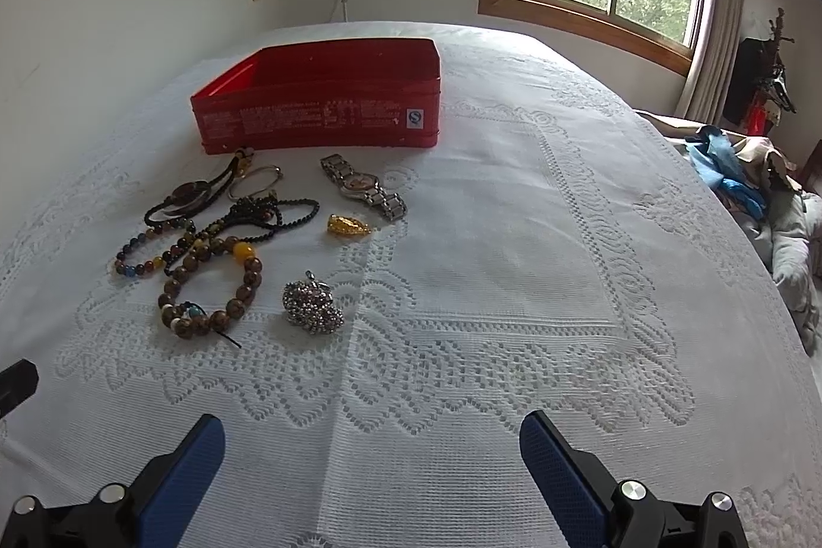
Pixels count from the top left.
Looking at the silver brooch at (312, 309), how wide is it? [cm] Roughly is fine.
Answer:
About 3 centimetres.
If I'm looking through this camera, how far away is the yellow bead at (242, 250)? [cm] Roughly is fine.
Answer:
Somewhere near 22 centimetres.
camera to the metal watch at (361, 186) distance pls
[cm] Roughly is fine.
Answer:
Around 26 centimetres.
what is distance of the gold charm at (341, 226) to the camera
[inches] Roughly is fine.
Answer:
9 inches, roughly.
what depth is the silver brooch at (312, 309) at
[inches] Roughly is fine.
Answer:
About 7 inches.
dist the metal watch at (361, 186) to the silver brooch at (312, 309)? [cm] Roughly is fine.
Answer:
roughly 12 centimetres
